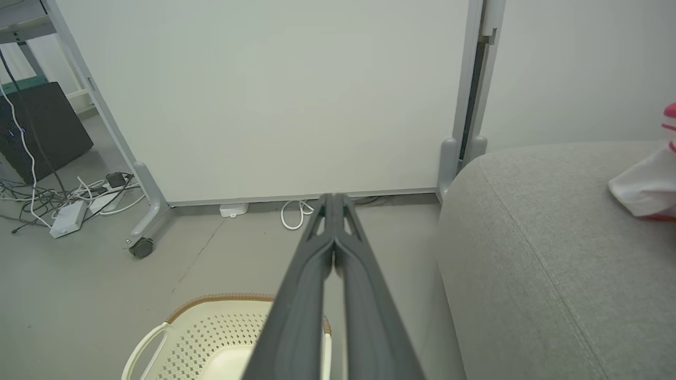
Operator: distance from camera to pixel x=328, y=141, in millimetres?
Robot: 734 millimetres
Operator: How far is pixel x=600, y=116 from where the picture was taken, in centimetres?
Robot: 63.6 centimetres
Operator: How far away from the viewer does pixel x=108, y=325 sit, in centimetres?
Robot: 61.4 centimetres
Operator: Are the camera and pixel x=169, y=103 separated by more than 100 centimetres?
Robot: no
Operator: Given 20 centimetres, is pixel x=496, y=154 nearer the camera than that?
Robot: no
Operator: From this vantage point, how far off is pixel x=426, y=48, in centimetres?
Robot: 58.7 centimetres
